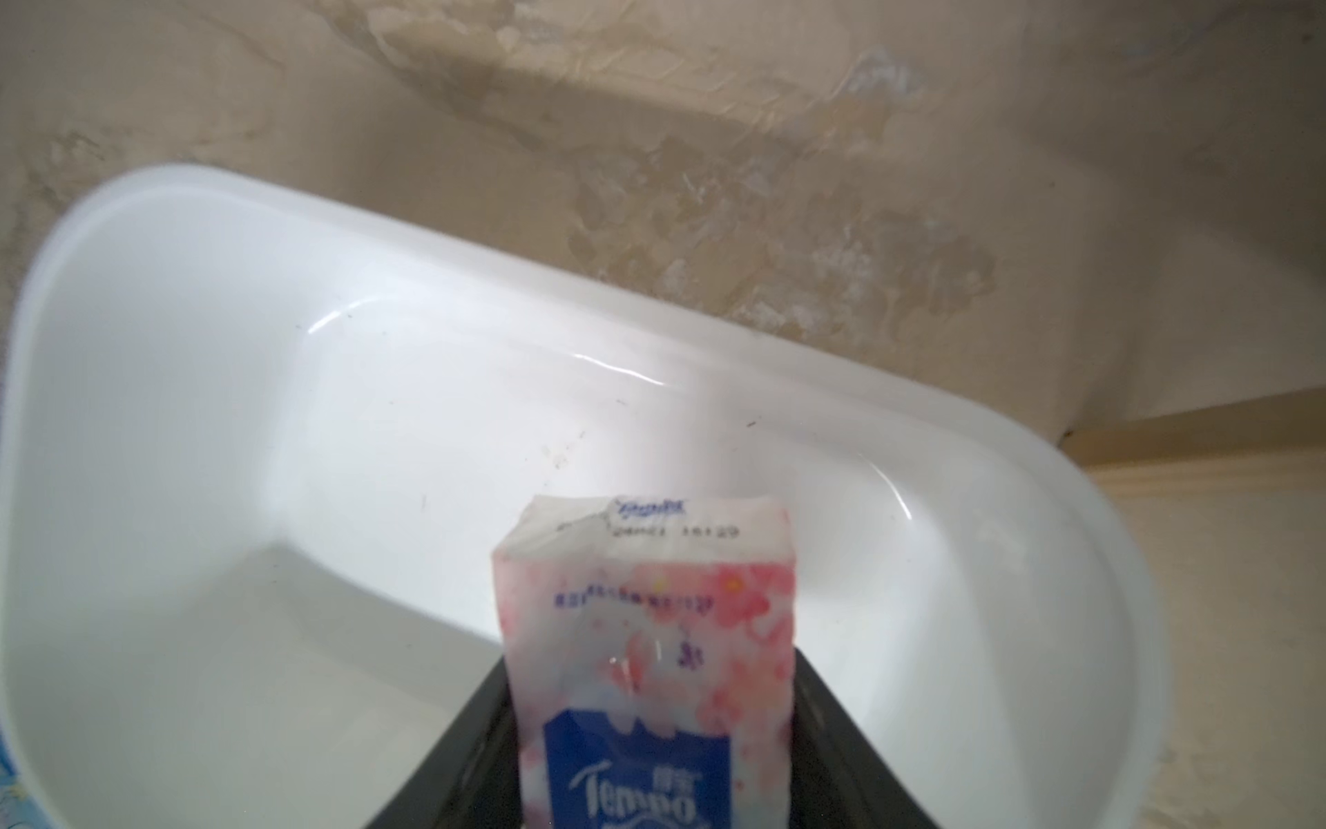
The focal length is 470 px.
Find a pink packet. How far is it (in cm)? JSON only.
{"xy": [646, 591], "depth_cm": 7.0}
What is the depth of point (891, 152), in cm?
13.8
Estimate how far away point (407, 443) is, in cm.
16.5
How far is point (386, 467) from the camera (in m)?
0.17
